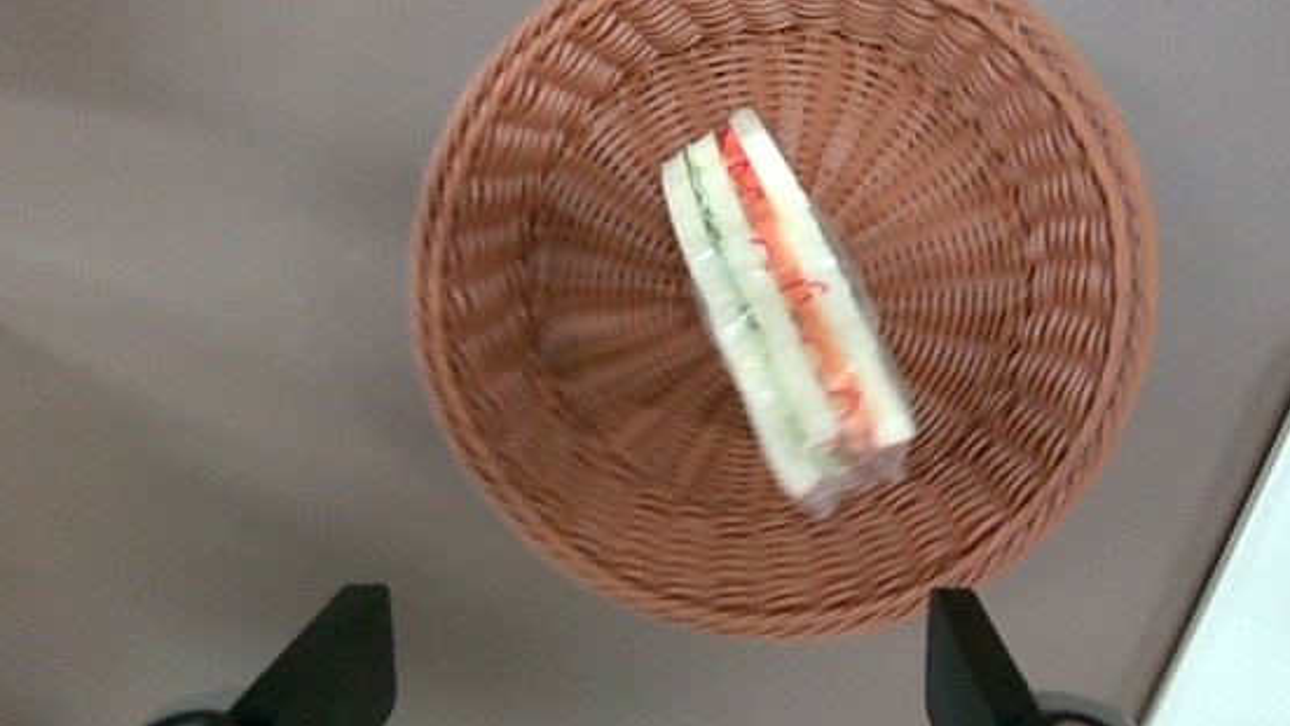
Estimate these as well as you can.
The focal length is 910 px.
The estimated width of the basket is 289 mm.
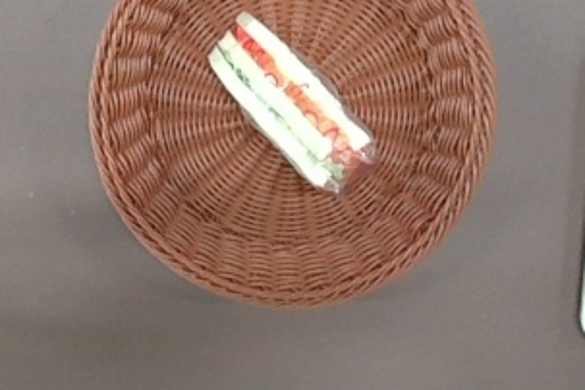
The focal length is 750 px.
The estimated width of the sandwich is 51 mm.
